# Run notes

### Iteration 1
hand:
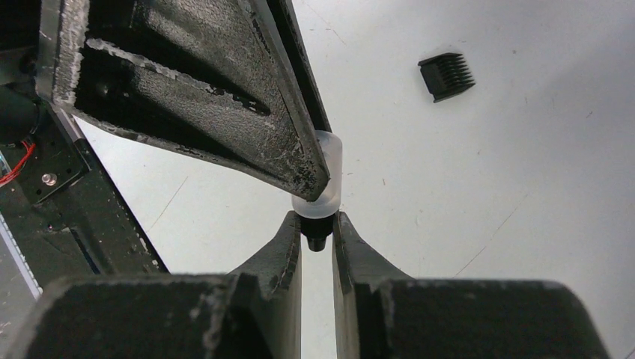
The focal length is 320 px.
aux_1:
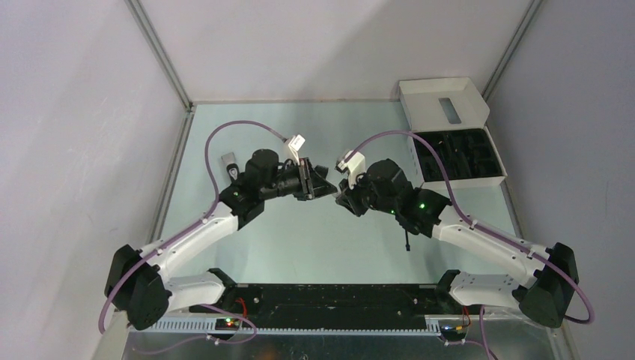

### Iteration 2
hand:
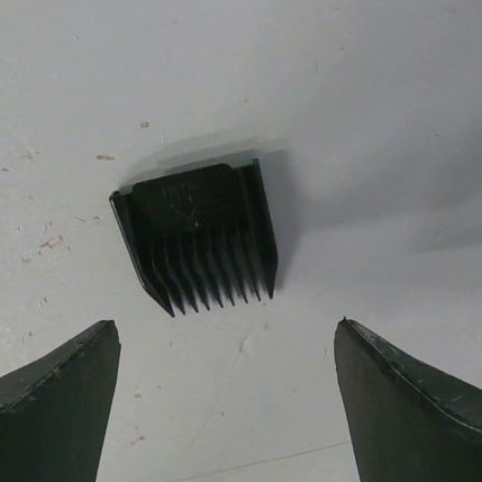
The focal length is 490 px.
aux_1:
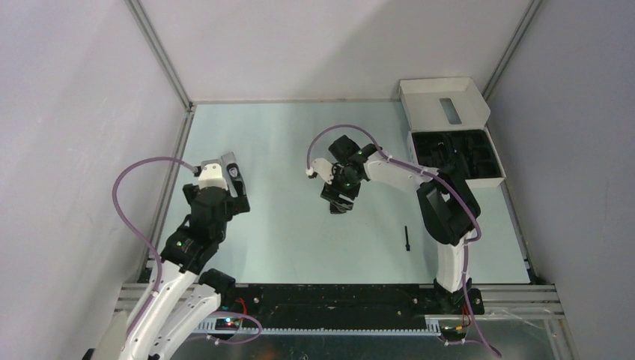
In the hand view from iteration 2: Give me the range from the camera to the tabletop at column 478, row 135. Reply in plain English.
The camera is 14.9 cm from the tabletop at column 478, row 135.

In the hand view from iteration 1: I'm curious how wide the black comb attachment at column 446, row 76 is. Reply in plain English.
It's about 5.2 cm across.

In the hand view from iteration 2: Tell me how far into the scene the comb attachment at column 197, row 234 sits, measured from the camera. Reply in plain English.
Estimated at 16.2 cm.

